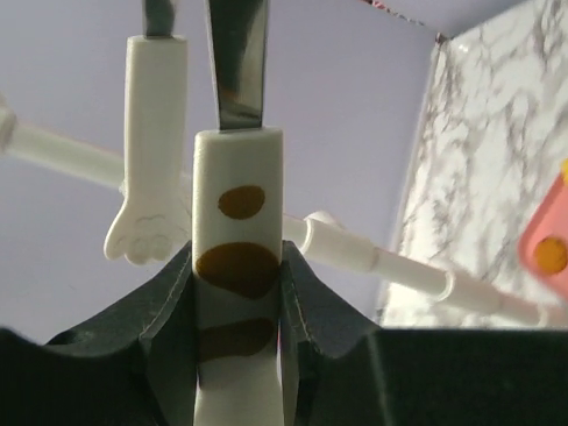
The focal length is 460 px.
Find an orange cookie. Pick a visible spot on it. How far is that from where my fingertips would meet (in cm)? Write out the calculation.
Where the fingertips would meet: at (241, 249), depth ≈ 14.9 cm
Orange cookie: at (552, 250), depth ≈ 51.6 cm
Ahead = object depth − fingertip depth = 51.6 − 14.9 = 36.7 cm
Right of the fingertips ≈ 33.8 cm
Down from the fingertips ≈ 4.8 cm
Distance = √(ahead² + right² + down²) = √(36.7² + 33.8² + 4.8²) = 50.1 cm
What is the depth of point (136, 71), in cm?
15.7
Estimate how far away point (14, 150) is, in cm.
31.2
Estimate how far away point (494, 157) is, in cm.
65.4
